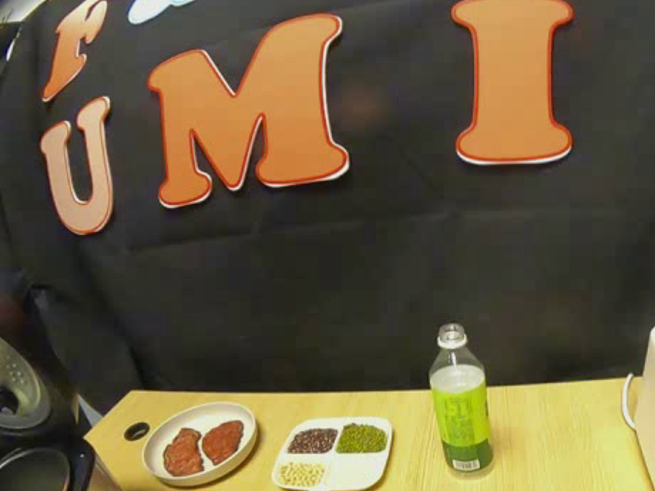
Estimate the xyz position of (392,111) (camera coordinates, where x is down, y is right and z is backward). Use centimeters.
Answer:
(-22.2, 7.8, -65.3)

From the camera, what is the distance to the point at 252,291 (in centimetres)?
79.9

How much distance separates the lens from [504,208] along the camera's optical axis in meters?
0.635

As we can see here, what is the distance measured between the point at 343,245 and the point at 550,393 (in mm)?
414

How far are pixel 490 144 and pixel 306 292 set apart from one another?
392 mm

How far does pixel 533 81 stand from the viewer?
57.5 cm

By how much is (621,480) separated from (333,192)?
0.600 meters

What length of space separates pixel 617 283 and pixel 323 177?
1.610 ft

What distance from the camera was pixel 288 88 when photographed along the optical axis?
2.238 ft

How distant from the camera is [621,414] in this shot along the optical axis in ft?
1.599

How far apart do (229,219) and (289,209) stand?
11.0 centimetres

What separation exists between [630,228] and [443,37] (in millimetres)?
431

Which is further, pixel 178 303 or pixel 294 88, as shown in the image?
pixel 178 303

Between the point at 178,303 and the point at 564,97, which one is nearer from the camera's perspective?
the point at 564,97

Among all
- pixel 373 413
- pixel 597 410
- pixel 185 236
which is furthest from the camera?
pixel 185 236

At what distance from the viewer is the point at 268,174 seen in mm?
729

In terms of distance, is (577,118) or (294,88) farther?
(294,88)

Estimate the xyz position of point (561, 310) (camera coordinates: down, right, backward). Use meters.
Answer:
(0.111, 0.359, -0.635)

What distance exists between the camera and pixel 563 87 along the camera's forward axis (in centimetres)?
56.2

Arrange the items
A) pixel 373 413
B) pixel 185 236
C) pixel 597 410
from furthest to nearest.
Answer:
pixel 185 236, pixel 373 413, pixel 597 410

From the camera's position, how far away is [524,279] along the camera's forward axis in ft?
2.119

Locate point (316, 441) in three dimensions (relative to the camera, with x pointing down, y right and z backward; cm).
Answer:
(30.6, -3.3, -60.7)

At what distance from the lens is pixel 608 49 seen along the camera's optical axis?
20.65 inches
